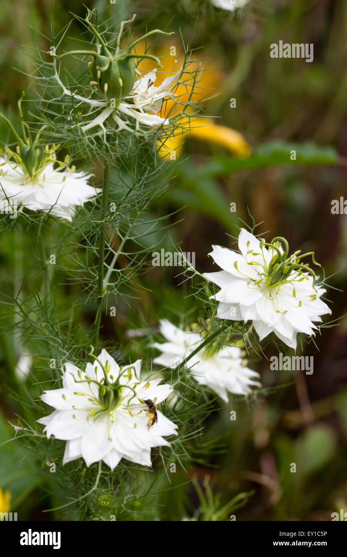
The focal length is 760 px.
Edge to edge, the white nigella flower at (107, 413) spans 4 centimeters.
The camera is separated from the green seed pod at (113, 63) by 21 centimeters.
